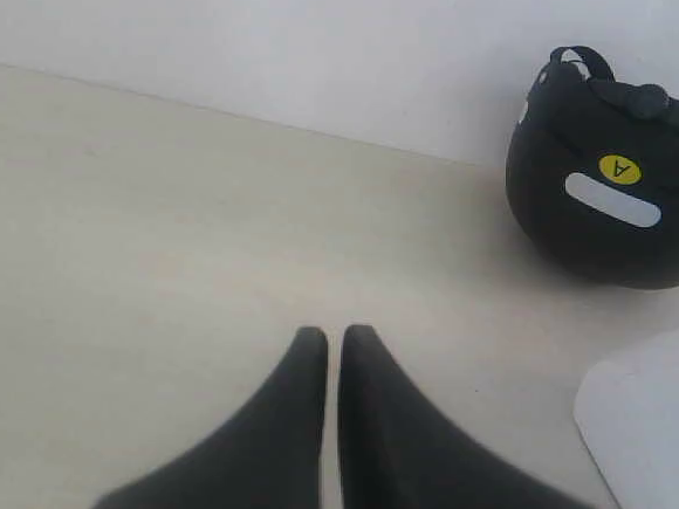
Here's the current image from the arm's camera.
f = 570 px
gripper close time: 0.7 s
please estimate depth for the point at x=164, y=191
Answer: About 493 mm.
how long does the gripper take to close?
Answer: 0.7 s
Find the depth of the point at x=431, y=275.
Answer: About 474 mm.
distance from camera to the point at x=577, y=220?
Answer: About 418 mm.
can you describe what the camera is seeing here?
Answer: it's a mostly empty, pale surface against a plain wall, with a rounded object over on the right and part of something smooth below it. the gripper's two fingers poke in from the bottom of the view.
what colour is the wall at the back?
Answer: the wall is a pale greyish white.
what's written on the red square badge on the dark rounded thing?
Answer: the badge is actually a yellow oval, and it has what looks like a letter a on it.
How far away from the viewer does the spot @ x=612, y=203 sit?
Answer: About 400 mm.
